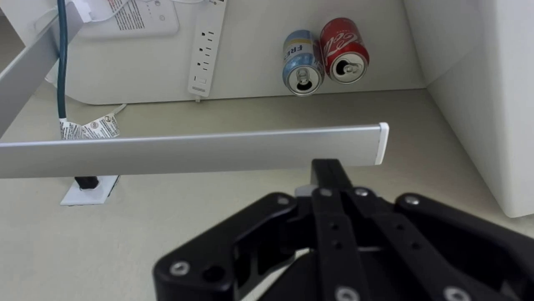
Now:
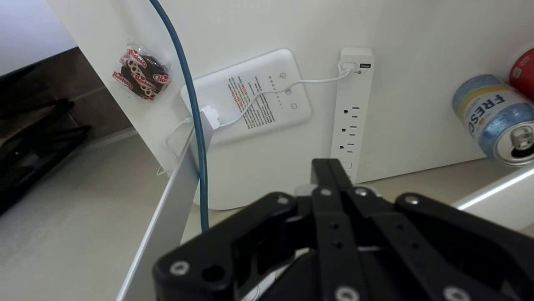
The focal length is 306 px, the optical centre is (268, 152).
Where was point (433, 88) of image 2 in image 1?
[271, 31]
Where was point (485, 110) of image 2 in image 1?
[290, 54]
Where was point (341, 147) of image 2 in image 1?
[198, 64]
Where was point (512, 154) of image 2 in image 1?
[297, 87]
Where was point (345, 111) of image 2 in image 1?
[203, 33]
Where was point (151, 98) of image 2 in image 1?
out of view
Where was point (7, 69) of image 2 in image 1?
out of view
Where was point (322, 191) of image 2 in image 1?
on the gripper
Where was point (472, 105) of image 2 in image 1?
[287, 50]
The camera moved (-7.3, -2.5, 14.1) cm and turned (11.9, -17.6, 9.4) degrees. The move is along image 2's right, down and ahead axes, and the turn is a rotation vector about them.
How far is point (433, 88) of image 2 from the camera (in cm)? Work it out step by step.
Match in image 1: (271, 31)
Lens distortion: small
Without the rotation = (271, 31) rotated by (-11.9, 17.6, -9.4) degrees = (350, 90)
Parallax in x = 350 − 433 = -83 px
Pixels from centre = 350 − 268 = 82 px
Depth = (focal length × move right − pixels from centre × move ahead) ÷ parallax = (306 × (-7.3) − 82 × 14.1) ÷ (-83) = (-2233.8 − 1156.2) ÷ (-83) = -3390 ÷ (-83) = 40.8 cm
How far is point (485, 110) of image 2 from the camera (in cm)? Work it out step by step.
Match in image 1: (290, 54)
Lens distortion: small
Without the rotation = (290, 54) rotated by (-11.9, 17.6, -9.4) degrees = (374, 107)
Parallax in x = 374 − 485 = -111 px
Pixels from centre = 374 − 268 = 106 px
Depth = (focal length × move right − pixels from centre × move ahead) ÷ parallax = (306 × (-7.3) − 106 × 14.1) ÷ (-111) = (-2233.8 − 1494.6) ÷ (-111) = -3728.4 ÷ (-111) = 33.6 cm
